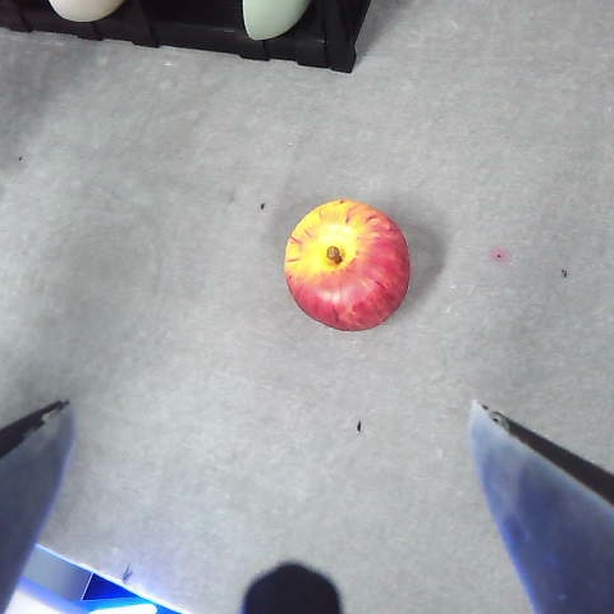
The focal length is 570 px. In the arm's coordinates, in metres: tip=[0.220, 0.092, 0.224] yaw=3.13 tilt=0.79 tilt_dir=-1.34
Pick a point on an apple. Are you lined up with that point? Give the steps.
Apple: pixel (347, 266)
Spot straight below the gripper: (370, 492)
Error right in the image ≈ 0.000 m
Error up in the image ≈ 0.110 m
Image right, in the arm's axes = (cos(yaw), sin(yaw)) = (cos(3.13), sin(3.13)) = (-1.000, 0.012)
Image up, in the arm's axes = (-sin(yaw), cos(yaw)) = (-0.012, -1.000)
Move = error right · image right + error up · image up = 0.000 · (-1.000, 0.012) + 0.110 · (-0.012, -1.000) = (-0.001, -0.110) m
New position = tip + move = (0.220, 0.092) + (-0.001, -0.110) = (0.219, -0.018) m
Distance to move = √((-0.001)² + (-0.110)²) = 0.110 m
Lined up (within 0.02 m)? 0.110 ≥ 0.02, so no
